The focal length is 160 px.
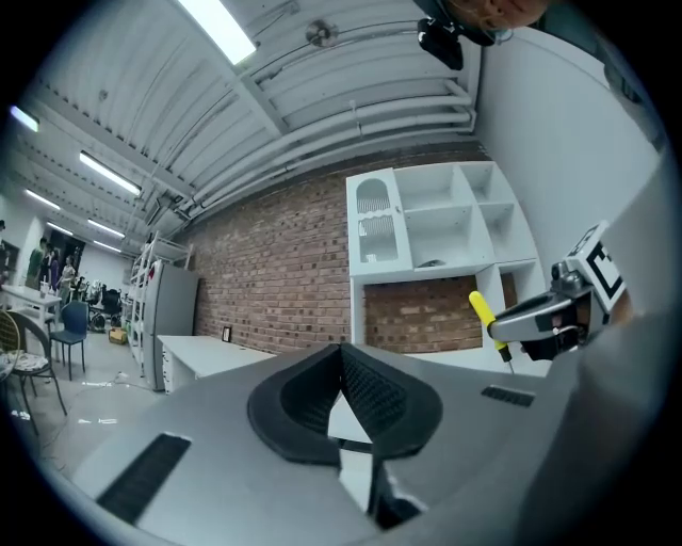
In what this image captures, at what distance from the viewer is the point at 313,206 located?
1418 millimetres

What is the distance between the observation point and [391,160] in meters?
1.292

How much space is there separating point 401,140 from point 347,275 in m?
1.407

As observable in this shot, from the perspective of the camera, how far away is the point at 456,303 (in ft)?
2.816

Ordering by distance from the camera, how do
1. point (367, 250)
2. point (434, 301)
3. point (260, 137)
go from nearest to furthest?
point (367, 250) → point (434, 301) → point (260, 137)

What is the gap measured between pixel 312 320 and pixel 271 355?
1.473ft

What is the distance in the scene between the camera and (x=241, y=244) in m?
1.622

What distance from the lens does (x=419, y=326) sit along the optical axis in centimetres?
90.0

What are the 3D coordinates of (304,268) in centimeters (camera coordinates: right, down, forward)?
(-29.6, -1.8, 127.5)

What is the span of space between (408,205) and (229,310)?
74.43 inches

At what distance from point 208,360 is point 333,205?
1498 mm

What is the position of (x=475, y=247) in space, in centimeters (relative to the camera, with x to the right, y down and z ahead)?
(74.4, -12.4, 73.1)

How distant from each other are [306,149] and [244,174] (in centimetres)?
83.3

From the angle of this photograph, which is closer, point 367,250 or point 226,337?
point 367,250

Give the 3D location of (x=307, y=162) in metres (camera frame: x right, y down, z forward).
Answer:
(-0.340, -1.097, 1.439)

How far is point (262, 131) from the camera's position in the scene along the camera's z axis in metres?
1.337

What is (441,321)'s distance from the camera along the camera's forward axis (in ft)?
2.828

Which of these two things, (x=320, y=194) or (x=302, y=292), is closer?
(x=302, y=292)

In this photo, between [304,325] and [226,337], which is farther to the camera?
[226,337]

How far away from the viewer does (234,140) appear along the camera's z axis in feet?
4.439

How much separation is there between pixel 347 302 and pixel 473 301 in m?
0.942

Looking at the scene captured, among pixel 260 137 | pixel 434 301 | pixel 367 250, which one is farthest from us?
pixel 260 137

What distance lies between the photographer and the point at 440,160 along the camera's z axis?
113.5 centimetres
